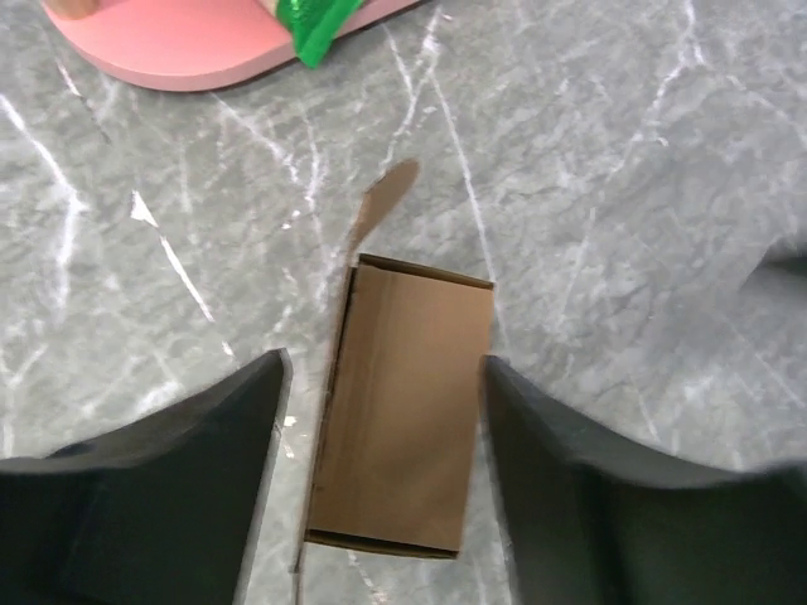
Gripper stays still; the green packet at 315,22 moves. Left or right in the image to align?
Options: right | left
right
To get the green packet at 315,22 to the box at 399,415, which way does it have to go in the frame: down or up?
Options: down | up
down
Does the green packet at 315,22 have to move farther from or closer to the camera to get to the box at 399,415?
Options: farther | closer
closer
